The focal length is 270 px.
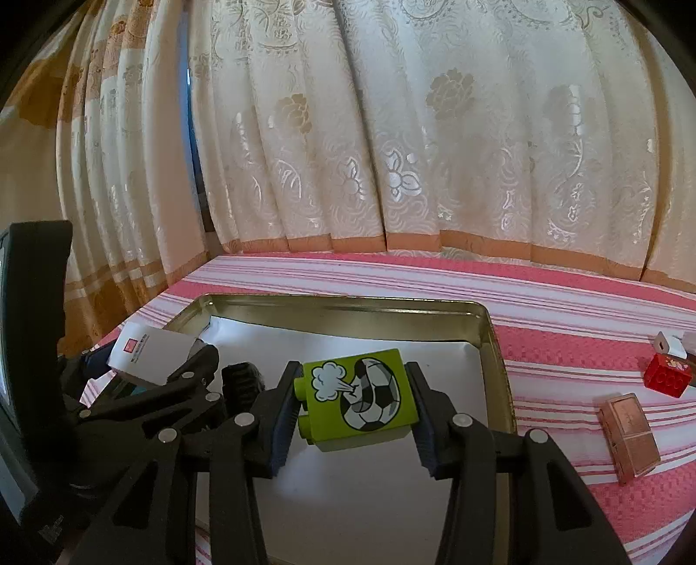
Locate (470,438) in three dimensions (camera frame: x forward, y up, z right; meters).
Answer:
(0.066, -0.041, 0.035)

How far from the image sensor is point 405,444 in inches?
5.81

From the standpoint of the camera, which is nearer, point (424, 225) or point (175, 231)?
point (424, 225)

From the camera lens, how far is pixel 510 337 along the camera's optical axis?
9.08 inches

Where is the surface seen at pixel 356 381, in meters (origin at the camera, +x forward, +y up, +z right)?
(0.092, -0.029, 0.002)

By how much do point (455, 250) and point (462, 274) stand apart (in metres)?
0.07

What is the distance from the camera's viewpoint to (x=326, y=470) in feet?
0.45

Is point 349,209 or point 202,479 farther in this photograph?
point 349,209

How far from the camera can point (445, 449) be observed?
0.222ft

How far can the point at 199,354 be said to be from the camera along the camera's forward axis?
0.14 m

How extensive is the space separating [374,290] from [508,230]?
0.23 metres

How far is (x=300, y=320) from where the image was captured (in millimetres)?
252

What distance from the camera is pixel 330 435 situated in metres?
0.08

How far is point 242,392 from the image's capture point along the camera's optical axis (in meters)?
0.15

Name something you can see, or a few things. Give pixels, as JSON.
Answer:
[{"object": "red brick", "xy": [667, 378]}, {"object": "copper-coloured rectangular case", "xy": [631, 434]}]

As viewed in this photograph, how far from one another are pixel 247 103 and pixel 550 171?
0.51m

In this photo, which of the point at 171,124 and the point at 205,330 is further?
the point at 171,124

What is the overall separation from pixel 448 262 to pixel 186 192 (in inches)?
20.70
